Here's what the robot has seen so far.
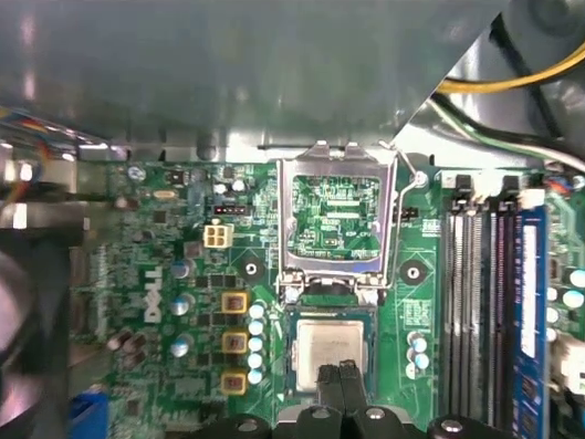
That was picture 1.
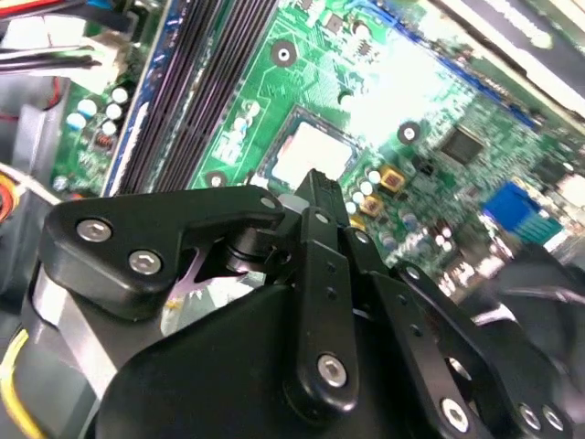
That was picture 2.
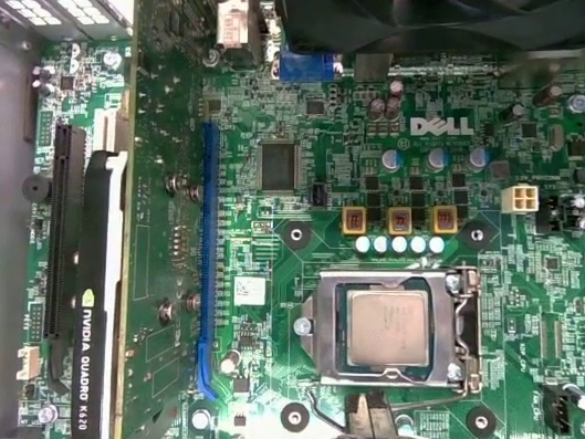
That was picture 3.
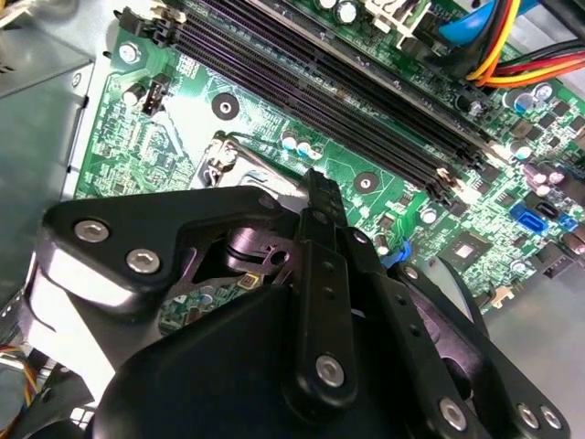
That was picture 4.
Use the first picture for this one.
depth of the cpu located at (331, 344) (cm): 19.8
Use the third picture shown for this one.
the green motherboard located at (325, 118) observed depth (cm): 18.6
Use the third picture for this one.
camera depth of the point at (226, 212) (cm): 18.6
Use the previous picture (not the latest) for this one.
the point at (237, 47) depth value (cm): 17.0
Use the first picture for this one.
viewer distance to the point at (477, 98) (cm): 20.7
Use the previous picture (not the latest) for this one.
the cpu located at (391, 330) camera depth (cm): 17.4
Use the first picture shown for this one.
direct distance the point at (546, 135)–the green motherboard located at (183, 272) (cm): 18.4
